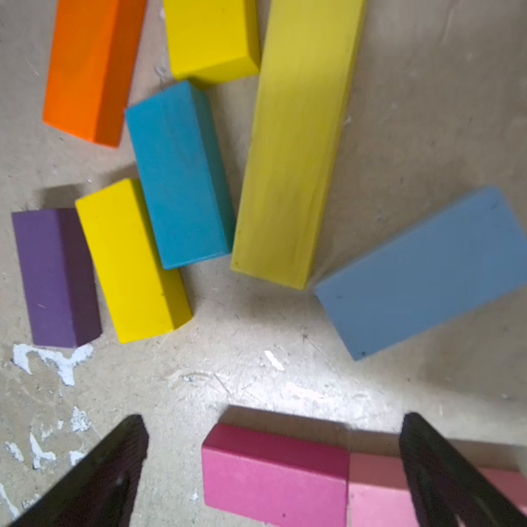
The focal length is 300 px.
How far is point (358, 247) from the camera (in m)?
0.111
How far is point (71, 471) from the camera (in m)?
0.071
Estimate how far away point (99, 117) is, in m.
0.118
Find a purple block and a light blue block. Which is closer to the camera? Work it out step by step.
Purple block: at (56, 264), depth ≈ 13.3 cm
Light blue block: at (460, 258), depth ≈ 8.9 cm
Compare the depths: 8.9 < 13.3
Closer to the camera: light blue block
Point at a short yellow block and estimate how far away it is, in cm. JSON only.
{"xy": [144, 290], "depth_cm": 12.2}
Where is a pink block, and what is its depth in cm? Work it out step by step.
Location: (276, 480)
Edge pixels: (202, 465), (346, 494)
Span in the image = sqrt((346 - 202)^2 + (494 - 465)^2) = 147 px
Real span ≈ 5.9 cm
Depth = focal length * real span / span in the image = 300 * 5.9 / 147 = 12.0 cm
